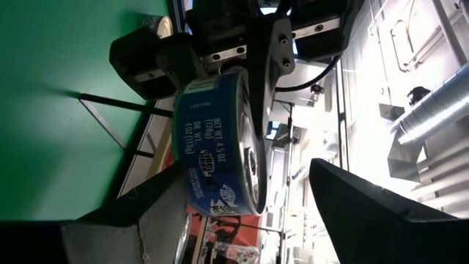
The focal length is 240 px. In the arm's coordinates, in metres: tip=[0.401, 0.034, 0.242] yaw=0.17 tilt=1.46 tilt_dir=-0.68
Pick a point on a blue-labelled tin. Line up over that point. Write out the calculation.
Blue-labelled tin: pixel (215, 144)
Where the gripper would land: (234, 167)
Error right in the picture ≈ 0.007 m, ignoring height (the point only appears left of the landing spot because of the viewpoint)
Error up in the picture ≈ 0.007 m
Picture right, in the arm's axes = (cos(yaw), sin(yaw)) = (cos(0.17), sin(0.17)) = (0.986, 0.169)
Picture up, in the arm's axes = (-sin(yaw), cos(yaw)) = (-0.169, 0.986)
Move = error right × picture right + error up × picture up = 0.007 × (0.986, 0.169) + 0.007 × (-0.169, 0.986) = (0.006, 0.008) m
New position = tip + move = (0.401, 0.034) + (0.006, 0.008) = (0.407, 0.042) m
Length of the move = √(0.006² + 0.008²) = 0.010 m
Lined up before moving (within 0.02 m)? 0.010 < 0.02, so yes
